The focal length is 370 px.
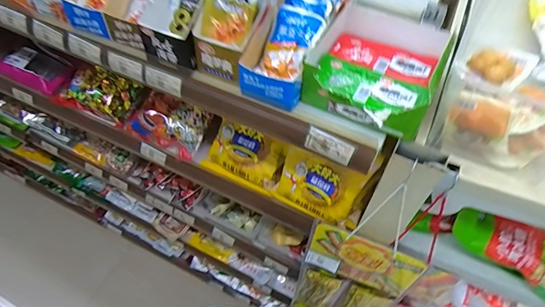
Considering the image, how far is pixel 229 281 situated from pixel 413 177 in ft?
3.17

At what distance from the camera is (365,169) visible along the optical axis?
21.69 inches

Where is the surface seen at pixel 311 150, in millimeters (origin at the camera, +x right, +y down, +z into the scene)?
(49, -3, 463)

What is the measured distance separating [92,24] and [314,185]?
40.3cm

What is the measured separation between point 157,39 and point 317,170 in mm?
306

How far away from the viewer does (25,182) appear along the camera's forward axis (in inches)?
56.00

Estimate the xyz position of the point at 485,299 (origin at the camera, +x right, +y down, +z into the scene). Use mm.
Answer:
(364, 250, 628)

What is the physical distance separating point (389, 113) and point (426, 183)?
0.10 meters

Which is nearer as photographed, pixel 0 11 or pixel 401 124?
pixel 401 124

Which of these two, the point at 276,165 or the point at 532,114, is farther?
the point at 276,165

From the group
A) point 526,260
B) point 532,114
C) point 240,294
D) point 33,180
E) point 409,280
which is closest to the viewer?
point 532,114

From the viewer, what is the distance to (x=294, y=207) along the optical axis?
0.62 meters

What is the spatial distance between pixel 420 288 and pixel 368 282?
0.283ft

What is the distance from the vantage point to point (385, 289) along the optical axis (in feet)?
2.18

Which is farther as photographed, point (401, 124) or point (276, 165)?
point (276, 165)

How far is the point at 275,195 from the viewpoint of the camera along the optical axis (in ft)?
2.07

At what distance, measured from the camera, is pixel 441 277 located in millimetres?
596

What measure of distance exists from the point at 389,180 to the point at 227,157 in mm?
293

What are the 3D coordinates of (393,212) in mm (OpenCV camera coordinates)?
(163, 79, 495)

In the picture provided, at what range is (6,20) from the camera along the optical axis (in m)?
0.57

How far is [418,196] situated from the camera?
45.6 centimetres

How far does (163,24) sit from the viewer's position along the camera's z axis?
1.681 ft

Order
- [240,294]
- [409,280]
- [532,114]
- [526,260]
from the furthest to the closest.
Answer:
[240,294], [409,280], [526,260], [532,114]
